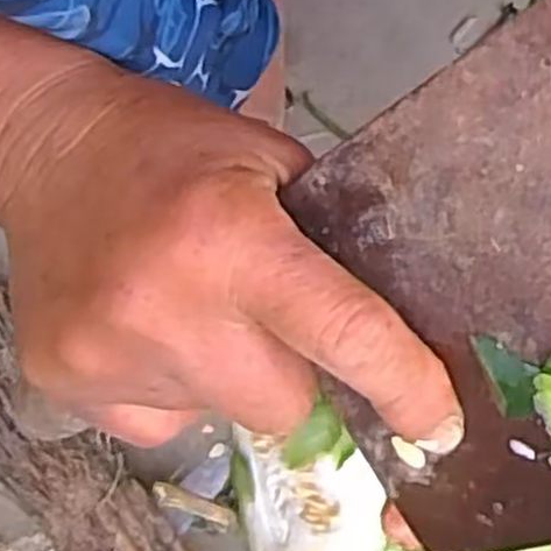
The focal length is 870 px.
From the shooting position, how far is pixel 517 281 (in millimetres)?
197

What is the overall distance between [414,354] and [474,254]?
0.027m

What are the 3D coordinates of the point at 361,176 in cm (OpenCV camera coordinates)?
(2.1, -2.4, 20.8)

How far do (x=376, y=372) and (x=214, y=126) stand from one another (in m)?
0.075

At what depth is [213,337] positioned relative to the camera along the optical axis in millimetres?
210

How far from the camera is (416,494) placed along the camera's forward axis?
0.769 ft

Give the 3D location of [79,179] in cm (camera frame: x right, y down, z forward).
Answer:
(-5.0, -2.5, 22.4)

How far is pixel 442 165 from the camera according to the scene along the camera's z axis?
7.72 inches

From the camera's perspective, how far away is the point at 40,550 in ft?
1.408

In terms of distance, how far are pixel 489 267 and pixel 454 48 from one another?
0.958 ft

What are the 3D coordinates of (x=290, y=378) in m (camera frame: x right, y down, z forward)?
(0.004, 0.025, 0.220)

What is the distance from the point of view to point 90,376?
22.0 cm

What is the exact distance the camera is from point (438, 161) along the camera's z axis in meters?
0.196

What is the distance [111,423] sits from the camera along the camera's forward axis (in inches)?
9.39

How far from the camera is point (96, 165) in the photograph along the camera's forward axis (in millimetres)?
222

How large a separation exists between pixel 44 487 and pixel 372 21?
0.288 meters

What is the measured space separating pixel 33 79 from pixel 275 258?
9.4cm

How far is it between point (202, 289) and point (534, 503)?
9.9cm
